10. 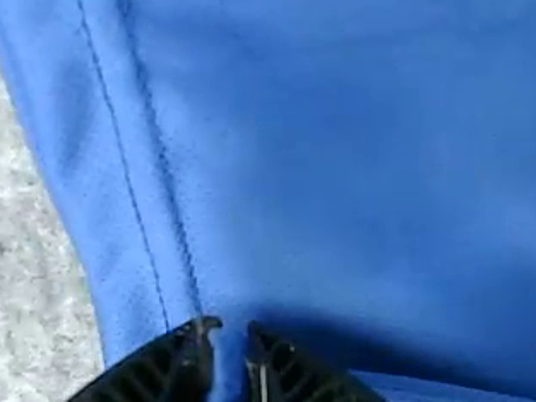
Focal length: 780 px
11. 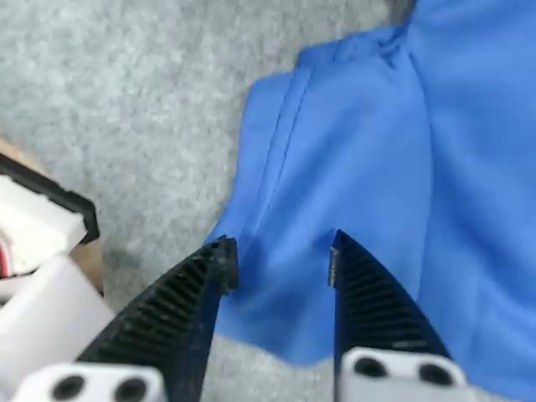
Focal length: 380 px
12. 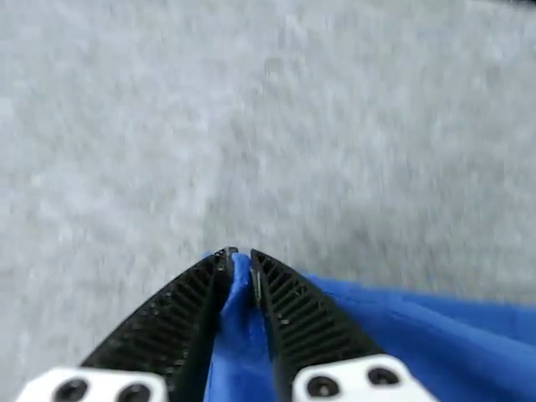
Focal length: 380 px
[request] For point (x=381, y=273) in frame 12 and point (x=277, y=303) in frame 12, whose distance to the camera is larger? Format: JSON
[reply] {"estimate": "point (x=381, y=273) in frame 12"}
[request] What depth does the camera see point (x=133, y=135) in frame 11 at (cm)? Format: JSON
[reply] {"estimate_cm": 14.8}
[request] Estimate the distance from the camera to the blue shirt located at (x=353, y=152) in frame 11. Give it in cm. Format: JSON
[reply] {"estimate_cm": 13.7}
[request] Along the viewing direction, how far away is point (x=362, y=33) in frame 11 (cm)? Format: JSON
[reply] {"estimate_cm": 12.5}
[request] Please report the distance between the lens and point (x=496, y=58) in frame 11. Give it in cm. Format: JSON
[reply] {"estimate_cm": 11.7}
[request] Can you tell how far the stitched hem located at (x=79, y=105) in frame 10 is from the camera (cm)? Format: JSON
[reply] {"estimate_cm": 13.0}
